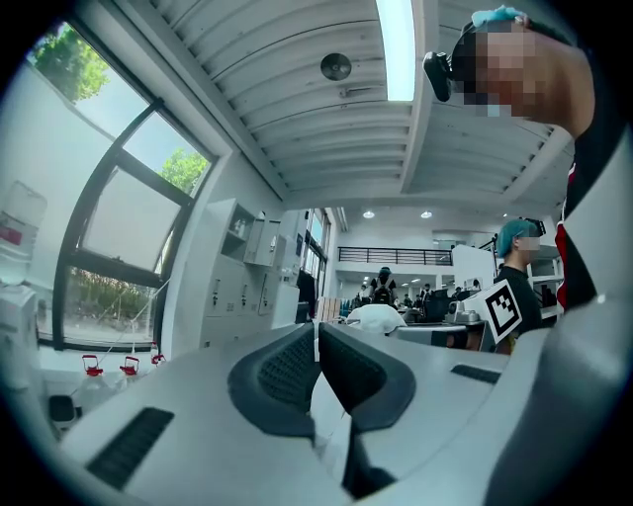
Q1. Find the depth of pixel (226, 331).
A: 1.0m
B: 0.7m
C: 0.5m
D: 1.6m
A1. A

Q2. I wonder if pixel (189, 306) is further away from the camera than pixel (404, 165).
A: No
B: Yes
A2. A

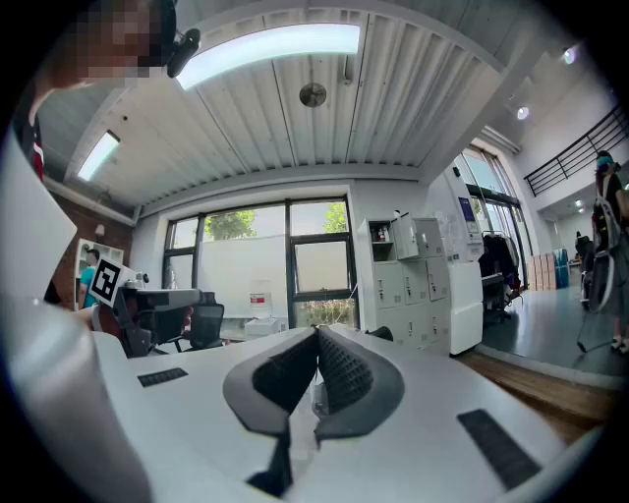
Q3. Find the depth of pixel (335, 171).
A: 1.4m
B: 3.3m
C: 2.1m
A3. C

Q4. I wonder if pixel (236, 149) is further away from the camera than pixel (384, 201).
A: No
B: Yes
A4. A

